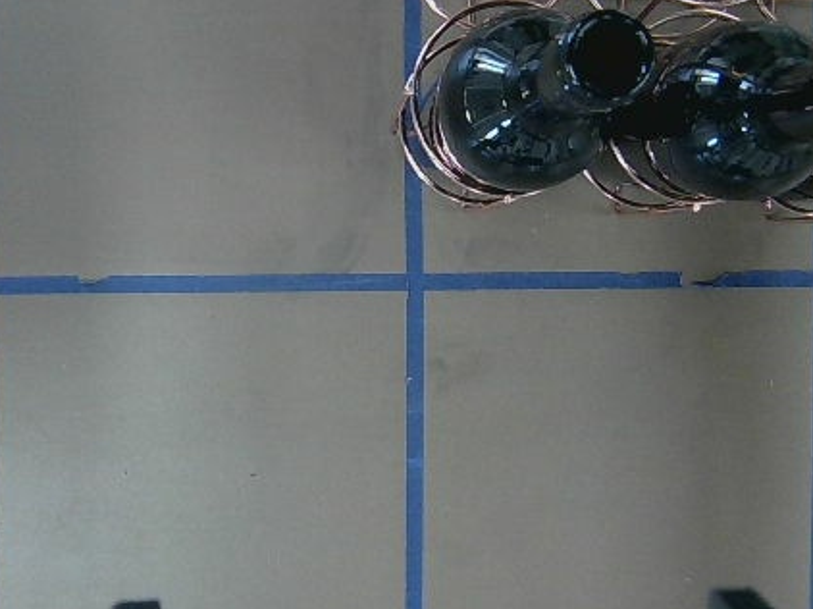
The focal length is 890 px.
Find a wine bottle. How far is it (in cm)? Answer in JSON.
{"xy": [553, 60], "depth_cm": 26.4}
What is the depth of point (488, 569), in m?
0.51
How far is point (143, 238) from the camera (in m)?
0.50
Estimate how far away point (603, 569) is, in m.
0.52
